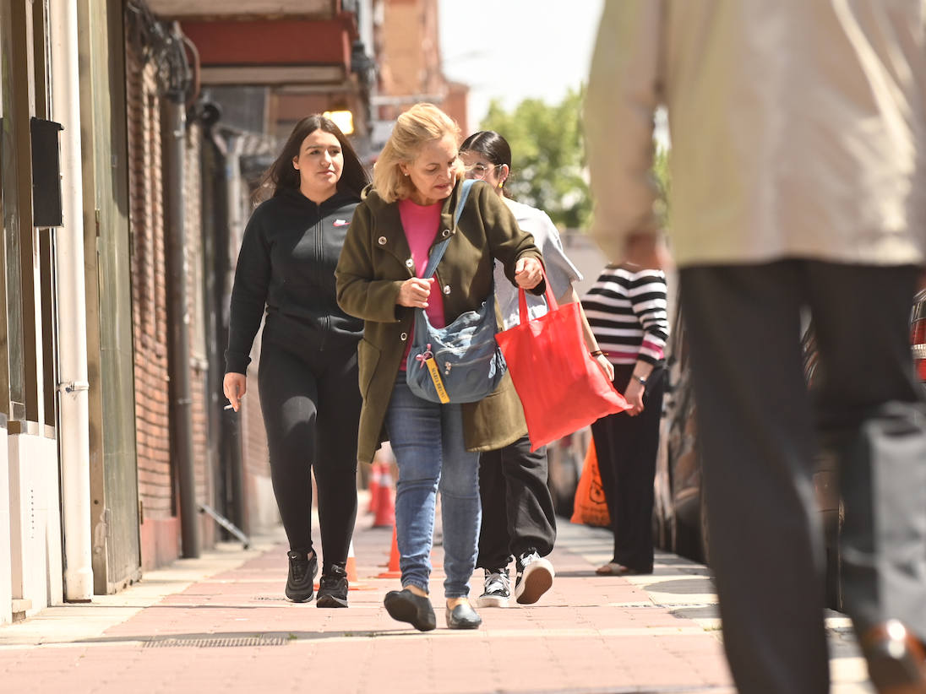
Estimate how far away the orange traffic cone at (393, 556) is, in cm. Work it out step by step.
Opposite edges: (392, 528), (392, 578)
Physical size ≈ 29.0 cm
Size in the image = 578 - 528 = 50 px
Focal length ≈ 3930 px
Distance from the camera = focal length · physical size / size in the image = 3930 · 29.0 / 50 = 2279.4 cm
